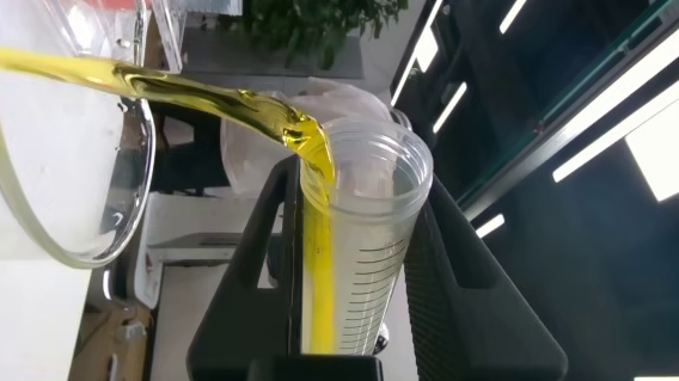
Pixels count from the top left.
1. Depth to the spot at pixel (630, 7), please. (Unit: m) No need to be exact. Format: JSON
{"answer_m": 3.0}
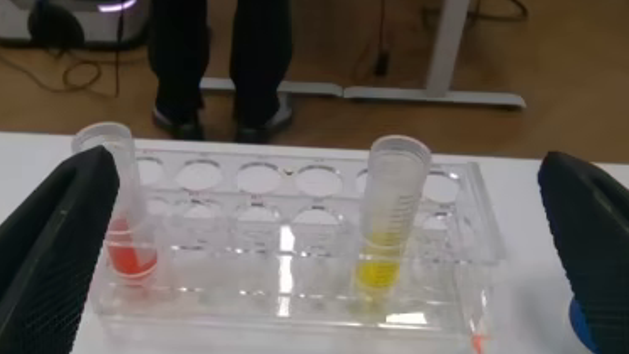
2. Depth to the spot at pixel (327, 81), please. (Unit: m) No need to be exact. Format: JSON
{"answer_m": 1.9}
